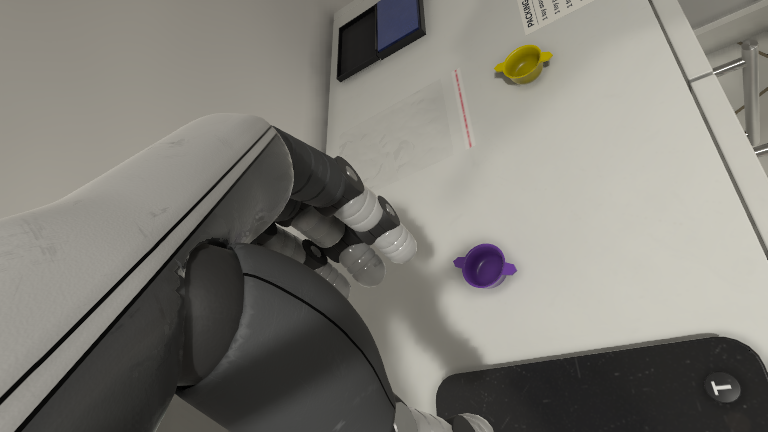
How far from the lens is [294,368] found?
0.335ft

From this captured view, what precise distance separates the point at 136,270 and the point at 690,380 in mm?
321

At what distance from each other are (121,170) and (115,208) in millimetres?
19

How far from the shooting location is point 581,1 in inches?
18.73

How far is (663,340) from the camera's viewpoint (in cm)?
31.7

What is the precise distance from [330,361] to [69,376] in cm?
5.2

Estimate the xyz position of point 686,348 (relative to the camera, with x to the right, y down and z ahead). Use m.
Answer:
(0.191, 0.084, 0.293)

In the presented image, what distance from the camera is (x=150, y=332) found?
8.2 centimetres

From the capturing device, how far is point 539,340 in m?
0.366

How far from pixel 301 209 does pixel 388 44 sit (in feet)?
1.457

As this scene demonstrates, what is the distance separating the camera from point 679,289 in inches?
12.74

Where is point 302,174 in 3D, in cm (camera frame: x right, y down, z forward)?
(-3.3, -1.7, 18.9)

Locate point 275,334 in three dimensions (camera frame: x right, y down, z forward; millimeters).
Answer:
(-23, 26, 100)

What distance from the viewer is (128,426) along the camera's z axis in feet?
0.255

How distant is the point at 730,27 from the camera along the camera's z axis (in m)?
1.120

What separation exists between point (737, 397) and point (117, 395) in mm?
322

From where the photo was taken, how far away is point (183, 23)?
0.496 m

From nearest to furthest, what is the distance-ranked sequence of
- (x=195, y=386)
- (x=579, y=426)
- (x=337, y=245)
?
1. (x=195, y=386)
2. (x=337, y=245)
3. (x=579, y=426)

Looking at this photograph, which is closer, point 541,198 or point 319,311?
point 319,311

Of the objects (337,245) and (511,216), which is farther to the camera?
(511,216)

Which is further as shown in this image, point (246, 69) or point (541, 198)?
point (246, 69)

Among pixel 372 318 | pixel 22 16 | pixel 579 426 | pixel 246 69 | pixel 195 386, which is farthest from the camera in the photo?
pixel 246 69

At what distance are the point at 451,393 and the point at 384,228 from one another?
0.191 meters
